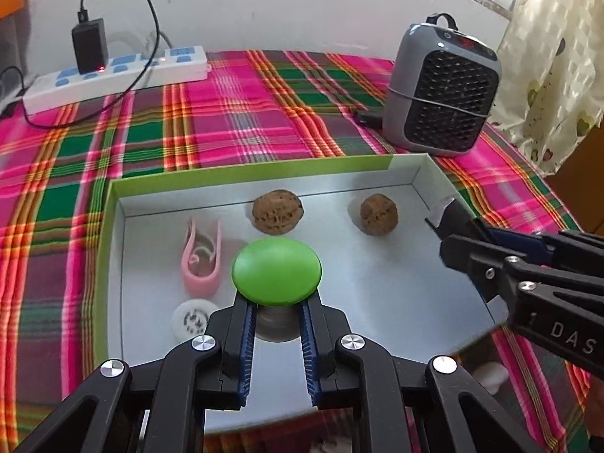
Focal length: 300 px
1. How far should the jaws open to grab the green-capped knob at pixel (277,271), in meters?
0.032 meters
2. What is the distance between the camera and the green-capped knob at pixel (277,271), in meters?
I'd say 0.104 meters.
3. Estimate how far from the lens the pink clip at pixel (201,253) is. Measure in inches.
6.4 inches.
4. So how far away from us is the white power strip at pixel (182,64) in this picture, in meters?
Depth: 0.324 meters.
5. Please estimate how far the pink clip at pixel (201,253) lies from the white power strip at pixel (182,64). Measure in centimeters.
That's roughly 26.7 centimeters.
